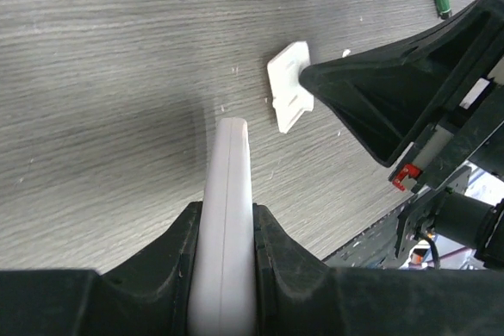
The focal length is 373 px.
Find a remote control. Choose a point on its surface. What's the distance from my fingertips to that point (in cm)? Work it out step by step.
Where the fingertips would meet: pixel (223, 210), depth ≈ 14.9 cm
Remote control: pixel (229, 156), depth ≈ 15.3 cm
Forward = object depth - fingertip depth = 15.3 - 14.9 = 0.4 cm
Right of the fingertips ≈ 0.2 cm
Down from the fingertips ≈ -2.2 cm
Distance = √(forward² + right² + down²) = √(0.4² + 0.2² + (-2.2)²) = 2.2 cm
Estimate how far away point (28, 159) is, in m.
0.15
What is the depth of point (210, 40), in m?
0.19
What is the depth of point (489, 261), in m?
0.43
